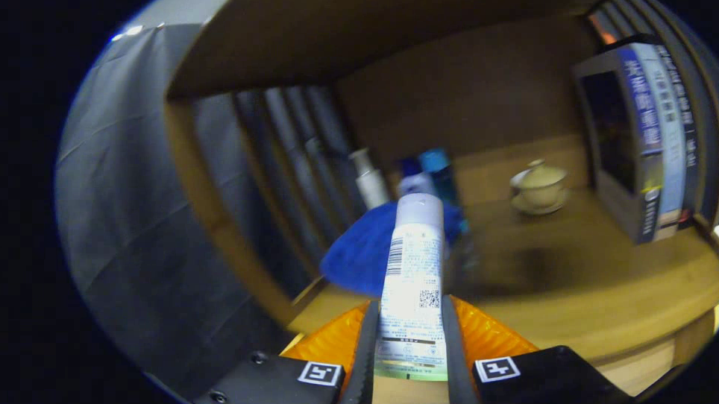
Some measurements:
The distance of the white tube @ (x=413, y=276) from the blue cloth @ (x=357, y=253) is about 0.186m.
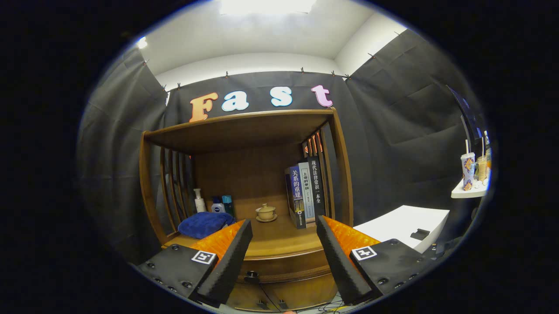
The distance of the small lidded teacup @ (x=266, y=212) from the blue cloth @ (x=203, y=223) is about 0.264m.
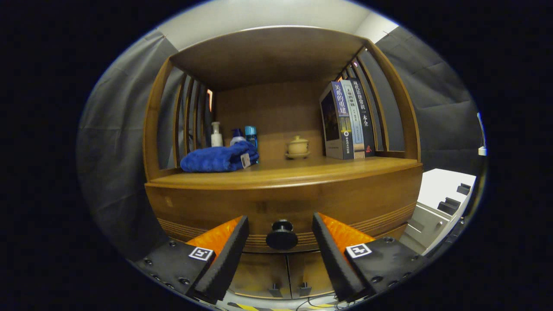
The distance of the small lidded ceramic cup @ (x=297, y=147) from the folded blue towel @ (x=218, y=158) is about 0.264m.
